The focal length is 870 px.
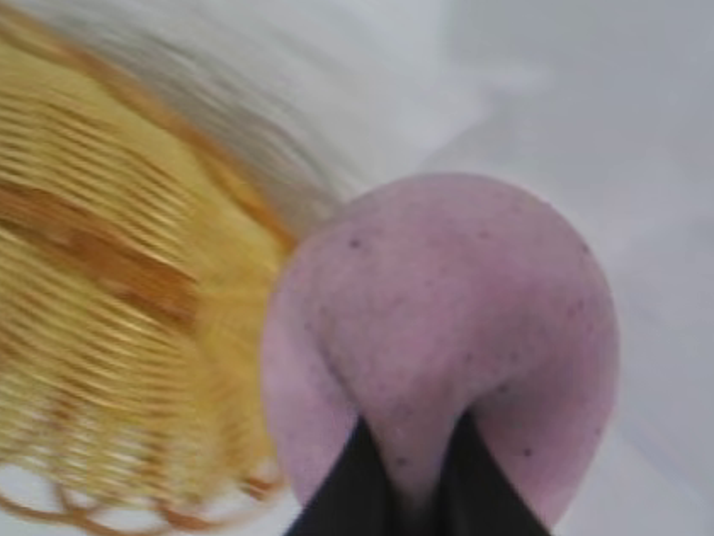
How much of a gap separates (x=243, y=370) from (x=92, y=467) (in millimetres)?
50

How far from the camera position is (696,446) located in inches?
8.77

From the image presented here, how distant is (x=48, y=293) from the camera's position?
249 millimetres

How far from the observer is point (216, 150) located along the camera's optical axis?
0.203 metres

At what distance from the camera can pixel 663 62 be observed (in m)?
0.208

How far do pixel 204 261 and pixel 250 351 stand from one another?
27 mm

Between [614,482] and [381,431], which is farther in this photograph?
[614,482]

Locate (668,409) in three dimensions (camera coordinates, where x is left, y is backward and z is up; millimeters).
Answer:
(-81, -223, -37)

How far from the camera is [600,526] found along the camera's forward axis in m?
0.234

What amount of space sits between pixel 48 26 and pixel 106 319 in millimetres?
82

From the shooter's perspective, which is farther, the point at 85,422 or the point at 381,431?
the point at 85,422

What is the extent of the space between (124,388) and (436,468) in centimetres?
16.0

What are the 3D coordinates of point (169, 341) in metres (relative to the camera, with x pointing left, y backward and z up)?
(0.051, -0.242, -0.020)

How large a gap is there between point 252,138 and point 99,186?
4.2 cm

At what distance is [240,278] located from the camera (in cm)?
22.7

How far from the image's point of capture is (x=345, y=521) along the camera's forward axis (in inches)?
3.56

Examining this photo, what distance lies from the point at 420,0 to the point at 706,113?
0.251ft

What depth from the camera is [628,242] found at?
0.218 metres

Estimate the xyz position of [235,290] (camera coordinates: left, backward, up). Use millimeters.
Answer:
(32, -230, -6)

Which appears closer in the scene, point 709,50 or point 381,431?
point 381,431

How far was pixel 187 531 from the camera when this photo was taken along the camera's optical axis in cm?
25.3
